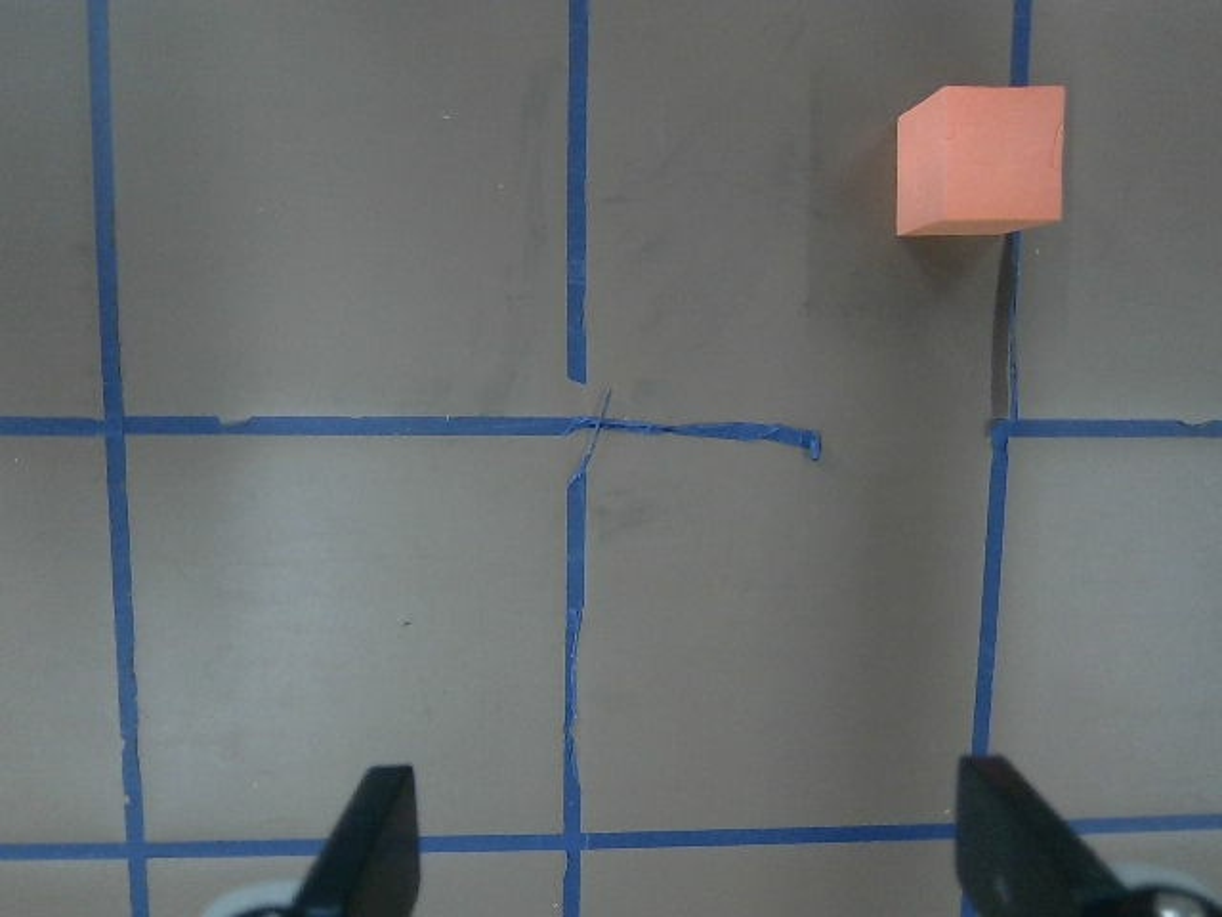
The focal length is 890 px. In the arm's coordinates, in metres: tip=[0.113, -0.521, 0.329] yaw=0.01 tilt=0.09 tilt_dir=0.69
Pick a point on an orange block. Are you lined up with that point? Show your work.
Orange block: pixel (978, 170)
Where the gripper would land: (603, 537)
Error right in the image ≈ 0.178 m
Error up in the image ≈ 0.178 m
Image right, in the arm's axes = (cos(yaw), sin(yaw)) = (cos(0.01), sin(0.01)) = (1.000, 0.010)
Image up, in the arm's axes = (-sin(yaw), cos(yaw)) = (-0.010, 1.000)
Move = error right × image right + error up × image up = 0.178 × (1.000, 0.010) + 0.178 × (-0.010, 1.000) = (0.176, 0.180) m
Goal = tip + move = (0.113, -0.521) + (0.176, 0.180) = (0.289, -0.341) m
Length of the move = √(0.176² + 0.180²) = 0.252 m
Lined up (within 0.02 m)? 0.252 ≥ 0.02, so no
